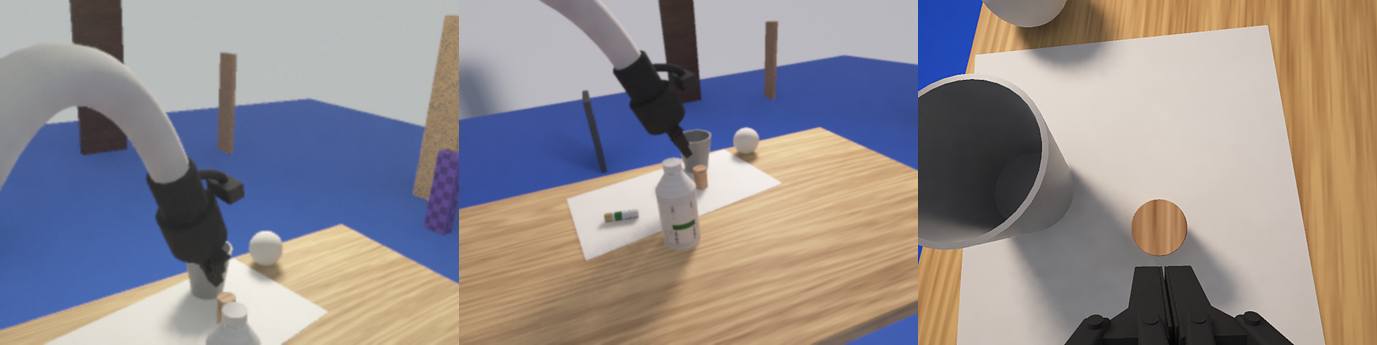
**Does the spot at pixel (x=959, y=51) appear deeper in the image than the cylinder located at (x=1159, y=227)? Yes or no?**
Yes.

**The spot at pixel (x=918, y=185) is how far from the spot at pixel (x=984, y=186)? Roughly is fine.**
It comes to 2 inches.

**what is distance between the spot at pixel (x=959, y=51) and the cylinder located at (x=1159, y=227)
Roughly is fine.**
About 48 inches.

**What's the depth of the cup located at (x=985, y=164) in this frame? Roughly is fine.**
It's about 9 inches away.

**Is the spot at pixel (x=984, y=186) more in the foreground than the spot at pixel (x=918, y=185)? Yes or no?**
No.

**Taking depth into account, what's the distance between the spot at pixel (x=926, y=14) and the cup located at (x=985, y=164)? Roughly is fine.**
The distance is about 51 inches.

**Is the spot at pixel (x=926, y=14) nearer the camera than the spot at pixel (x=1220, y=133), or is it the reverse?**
That would be the spot at pixel (x=1220, y=133).

